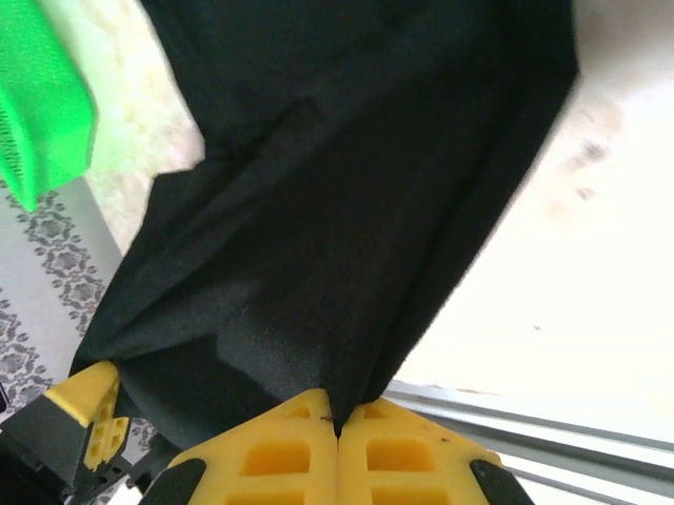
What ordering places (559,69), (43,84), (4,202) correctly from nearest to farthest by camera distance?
(559,69)
(43,84)
(4,202)

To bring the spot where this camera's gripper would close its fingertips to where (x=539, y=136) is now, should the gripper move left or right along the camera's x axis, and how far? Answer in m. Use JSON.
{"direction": "right", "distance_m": 0.076}

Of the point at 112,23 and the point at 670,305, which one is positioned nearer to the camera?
the point at 670,305

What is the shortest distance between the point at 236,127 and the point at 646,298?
0.864 ft

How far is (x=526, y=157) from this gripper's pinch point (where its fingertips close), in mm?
120

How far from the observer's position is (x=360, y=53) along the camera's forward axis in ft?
0.685

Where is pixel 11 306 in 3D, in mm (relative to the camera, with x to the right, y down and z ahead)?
(-515, 79, 647)

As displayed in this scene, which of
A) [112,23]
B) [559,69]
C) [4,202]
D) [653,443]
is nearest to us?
[559,69]

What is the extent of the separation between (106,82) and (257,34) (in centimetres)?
30.5

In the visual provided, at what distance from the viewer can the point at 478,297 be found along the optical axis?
23.1 centimetres

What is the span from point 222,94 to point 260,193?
0.332 feet

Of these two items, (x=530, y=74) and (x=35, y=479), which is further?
(x=35, y=479)

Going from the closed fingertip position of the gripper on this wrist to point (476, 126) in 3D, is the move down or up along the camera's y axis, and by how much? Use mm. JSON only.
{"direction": "up", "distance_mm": 89}

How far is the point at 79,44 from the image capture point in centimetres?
47.6

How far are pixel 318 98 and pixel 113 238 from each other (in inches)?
25.62

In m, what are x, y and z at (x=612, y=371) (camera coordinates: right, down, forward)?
(0.130, 0.055, 0.194)

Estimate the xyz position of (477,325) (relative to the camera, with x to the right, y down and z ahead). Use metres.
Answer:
(0.081, 0.040, 0.239)

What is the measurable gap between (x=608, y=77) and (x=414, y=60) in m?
0.078

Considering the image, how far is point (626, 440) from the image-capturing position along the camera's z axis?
20.0 centimetres

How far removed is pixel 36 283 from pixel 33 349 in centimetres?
10.7

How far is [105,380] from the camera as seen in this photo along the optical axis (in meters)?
0.263

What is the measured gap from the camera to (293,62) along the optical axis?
0.243 meters

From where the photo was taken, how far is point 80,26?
45.4 cm

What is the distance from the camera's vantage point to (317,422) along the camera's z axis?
0.248 ft

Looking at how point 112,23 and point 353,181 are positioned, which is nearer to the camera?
point 353,181

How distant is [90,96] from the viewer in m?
0.505

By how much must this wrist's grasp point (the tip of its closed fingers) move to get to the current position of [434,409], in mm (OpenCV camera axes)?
(68, 73, 200)
